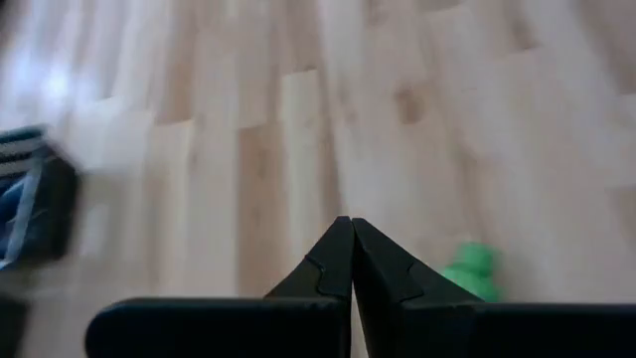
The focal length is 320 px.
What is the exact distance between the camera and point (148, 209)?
0.276 m

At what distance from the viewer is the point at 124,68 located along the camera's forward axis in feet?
1.122

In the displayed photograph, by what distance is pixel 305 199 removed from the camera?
25.6 cm

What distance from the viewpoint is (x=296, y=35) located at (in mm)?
318

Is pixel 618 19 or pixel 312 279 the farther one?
pixel 618 19

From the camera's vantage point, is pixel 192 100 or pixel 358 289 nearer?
pixel 358 289

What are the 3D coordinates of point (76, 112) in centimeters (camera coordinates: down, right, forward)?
(-7.2, -25.3, 33.1)

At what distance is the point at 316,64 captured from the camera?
11.87 inches

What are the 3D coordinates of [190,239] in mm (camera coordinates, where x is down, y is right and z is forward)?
(46, -105, 260)

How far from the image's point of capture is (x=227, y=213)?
263 mm

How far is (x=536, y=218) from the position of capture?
22.2 cm

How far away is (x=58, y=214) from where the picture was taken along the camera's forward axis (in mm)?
266

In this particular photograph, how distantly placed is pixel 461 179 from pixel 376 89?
0.347 feet

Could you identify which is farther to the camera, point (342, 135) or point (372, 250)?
point (342, 135)

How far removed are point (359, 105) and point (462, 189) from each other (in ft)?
0.356

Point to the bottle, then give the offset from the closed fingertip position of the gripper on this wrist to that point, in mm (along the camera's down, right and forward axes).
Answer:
(472, 270), offset (35, 83, 87)

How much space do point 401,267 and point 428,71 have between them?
0.819ft

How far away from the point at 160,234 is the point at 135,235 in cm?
2.3
